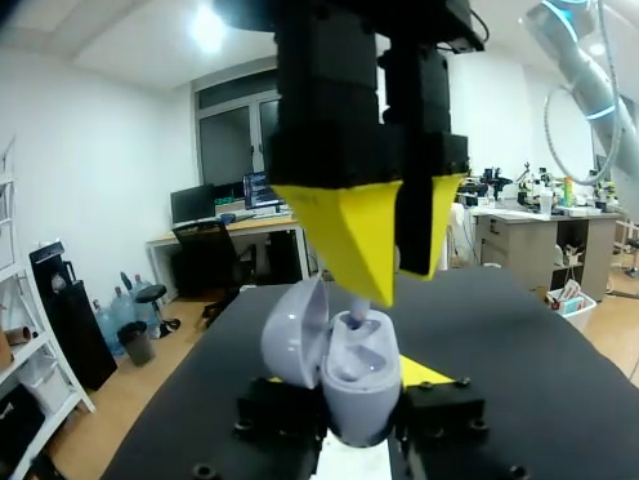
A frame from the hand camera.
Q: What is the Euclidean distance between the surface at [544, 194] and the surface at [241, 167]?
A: around 9.8 ft
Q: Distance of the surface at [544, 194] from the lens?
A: around 3.9 ft
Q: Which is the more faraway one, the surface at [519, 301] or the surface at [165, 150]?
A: the surface at [165, 150]
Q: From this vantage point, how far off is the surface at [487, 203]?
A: around 5.1 ft
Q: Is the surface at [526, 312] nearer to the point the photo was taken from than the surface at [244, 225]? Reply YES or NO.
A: YES
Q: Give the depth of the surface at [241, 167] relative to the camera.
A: around 10.1 ft
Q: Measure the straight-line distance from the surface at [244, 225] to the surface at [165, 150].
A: around 5.0 ft
